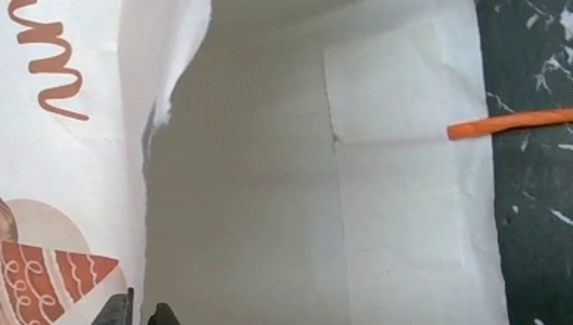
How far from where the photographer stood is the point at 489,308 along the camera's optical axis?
0.764 ft

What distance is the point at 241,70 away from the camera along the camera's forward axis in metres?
0.270

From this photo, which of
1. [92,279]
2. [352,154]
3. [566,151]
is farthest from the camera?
[352,154]

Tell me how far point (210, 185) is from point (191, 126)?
2.7 cm

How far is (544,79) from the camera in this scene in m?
0.237

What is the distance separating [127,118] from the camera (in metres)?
0.136

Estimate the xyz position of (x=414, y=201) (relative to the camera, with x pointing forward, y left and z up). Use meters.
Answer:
(0.246, -0.045, -0.015)

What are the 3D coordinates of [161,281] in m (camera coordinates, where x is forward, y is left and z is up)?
(0.271, 0.054, -0.051)

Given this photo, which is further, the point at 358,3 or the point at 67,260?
the point at 358,3

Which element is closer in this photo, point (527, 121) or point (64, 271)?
point (64, 271)

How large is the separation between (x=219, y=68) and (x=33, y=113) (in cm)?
13.4

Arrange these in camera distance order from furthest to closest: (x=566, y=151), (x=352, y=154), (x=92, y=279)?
(x=352, y=154)
(x=566, y=151)
(x=92, y=279)

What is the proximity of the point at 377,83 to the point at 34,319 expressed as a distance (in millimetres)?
159

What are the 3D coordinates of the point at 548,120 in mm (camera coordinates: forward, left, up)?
(234, -84, 13)

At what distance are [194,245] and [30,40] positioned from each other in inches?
5.55

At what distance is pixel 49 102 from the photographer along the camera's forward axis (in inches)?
5.64

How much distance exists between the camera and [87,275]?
13.9 centimetres

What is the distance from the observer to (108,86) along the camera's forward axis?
13.9 cm

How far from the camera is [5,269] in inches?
5.81

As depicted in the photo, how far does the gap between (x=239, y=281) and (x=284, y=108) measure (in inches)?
2.84

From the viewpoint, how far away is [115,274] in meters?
0.136

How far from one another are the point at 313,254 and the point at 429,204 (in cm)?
4.6
